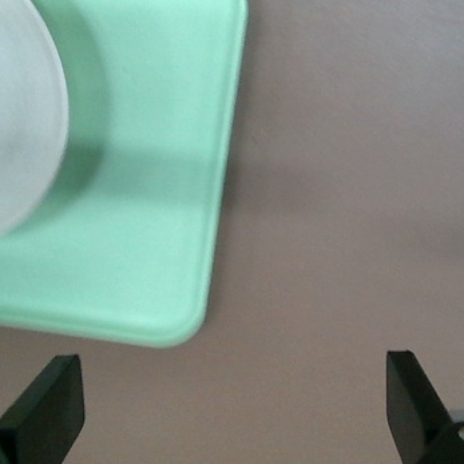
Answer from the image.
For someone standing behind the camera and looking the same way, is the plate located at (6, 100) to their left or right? left
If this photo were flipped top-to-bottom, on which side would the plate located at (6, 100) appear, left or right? left
